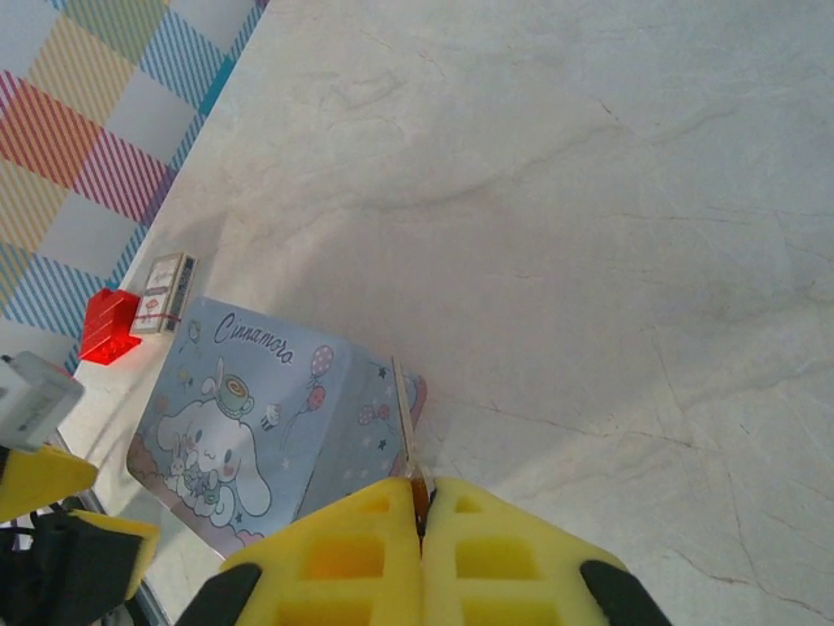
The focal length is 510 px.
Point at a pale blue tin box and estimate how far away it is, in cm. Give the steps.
Location: (270, 420)
Opposite edges: (224, 554), (315, 331)
Apparent size = √((315 - 224)² + (554 - 331)²) = 241 px
Physical size ≈ 12.6 cm
Depth = focal length · physical size / apparent size = 510 · 12.6 / 241 = 26.7 cm
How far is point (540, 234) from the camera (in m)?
0.309
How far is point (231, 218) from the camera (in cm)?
52.4
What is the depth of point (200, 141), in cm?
62.9
